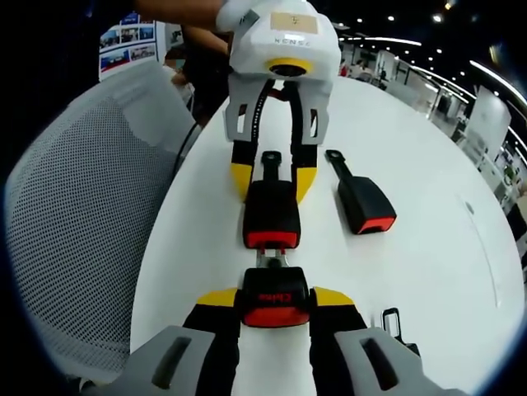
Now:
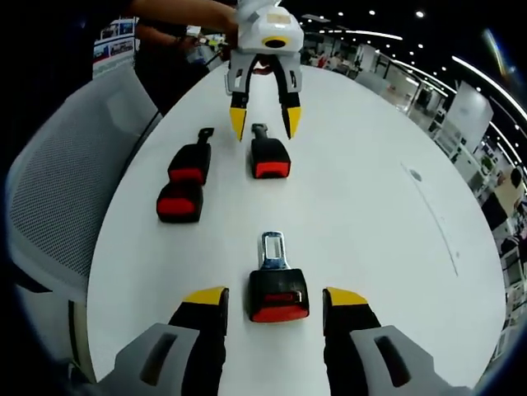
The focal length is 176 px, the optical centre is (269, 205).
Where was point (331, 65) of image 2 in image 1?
[354, 74]
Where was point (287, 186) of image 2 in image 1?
[386, 240]
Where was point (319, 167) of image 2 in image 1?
[406, 212]
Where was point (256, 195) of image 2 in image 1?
[359, 256]
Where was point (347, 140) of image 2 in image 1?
[415, 172]
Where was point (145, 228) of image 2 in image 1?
hidden
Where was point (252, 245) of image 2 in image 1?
hidden
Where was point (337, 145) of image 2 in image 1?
[410, 180]
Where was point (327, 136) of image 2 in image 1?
[399, 168]
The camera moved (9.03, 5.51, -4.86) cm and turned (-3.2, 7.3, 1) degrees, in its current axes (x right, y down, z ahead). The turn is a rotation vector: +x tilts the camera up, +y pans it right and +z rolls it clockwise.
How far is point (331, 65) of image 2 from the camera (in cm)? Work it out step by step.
Match in image 1: (354, 74)
Lens distortion: too large to triangulate
Depth by eye ≈ 341.3 cm
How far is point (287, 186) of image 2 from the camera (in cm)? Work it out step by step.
Match in image 1: (386, 240)
Lens distortion: too large to triangulate
Depth by eye ≈ 23.7 cm
